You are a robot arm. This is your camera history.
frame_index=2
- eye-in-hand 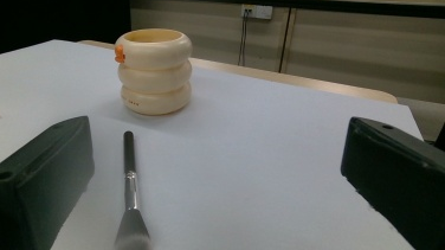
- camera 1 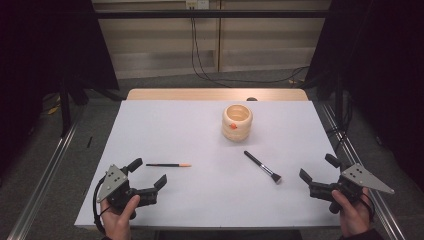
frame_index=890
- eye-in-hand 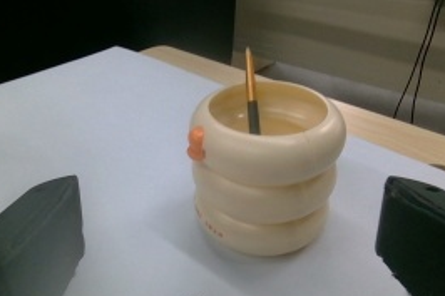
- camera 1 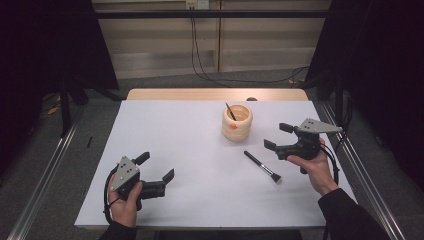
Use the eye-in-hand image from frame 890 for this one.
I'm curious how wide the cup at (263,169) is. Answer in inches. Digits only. 3.6
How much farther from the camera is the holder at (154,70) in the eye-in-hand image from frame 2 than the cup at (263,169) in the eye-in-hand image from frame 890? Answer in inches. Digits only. 4.3
